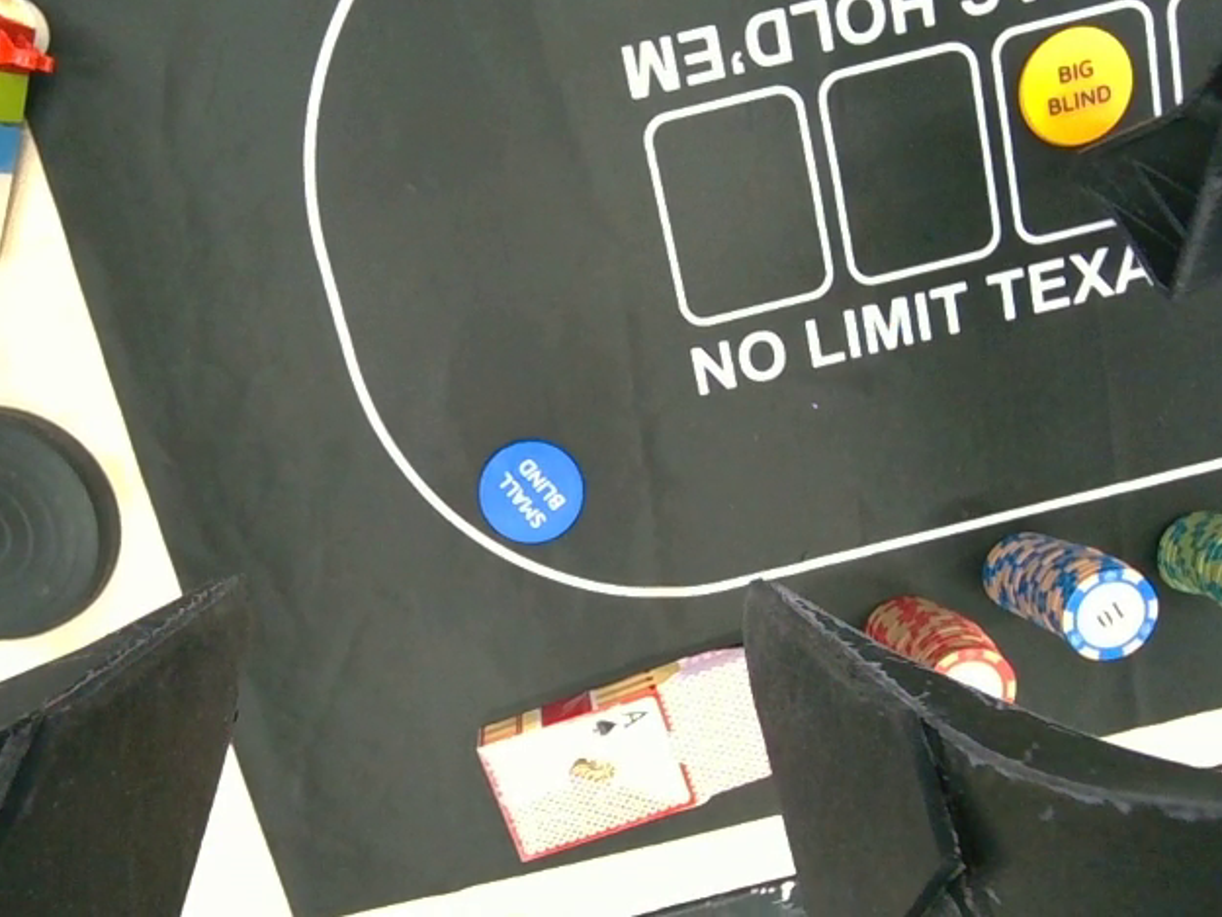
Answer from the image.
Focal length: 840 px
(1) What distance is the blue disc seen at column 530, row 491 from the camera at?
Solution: around 39.4 cm
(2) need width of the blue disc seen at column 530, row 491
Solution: around 4.8 cm
